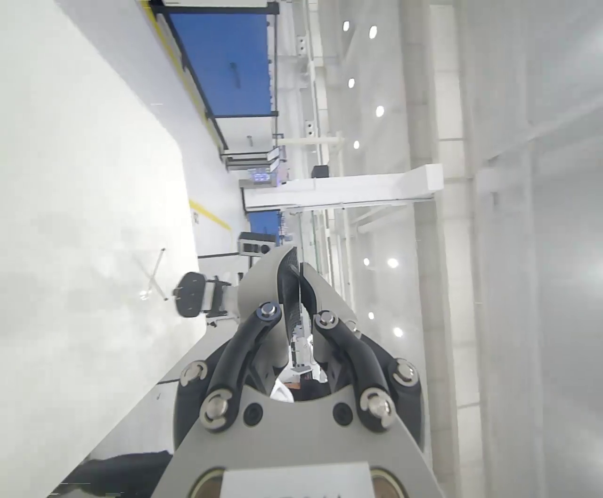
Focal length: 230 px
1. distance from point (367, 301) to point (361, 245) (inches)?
43 in.
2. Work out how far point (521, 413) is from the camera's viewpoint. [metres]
1.97 m.
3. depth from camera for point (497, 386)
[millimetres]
2246 mm.
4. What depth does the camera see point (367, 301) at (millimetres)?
4298 mm.
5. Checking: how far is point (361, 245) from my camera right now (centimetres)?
433 cm.
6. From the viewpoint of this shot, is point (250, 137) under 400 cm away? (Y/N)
Y.
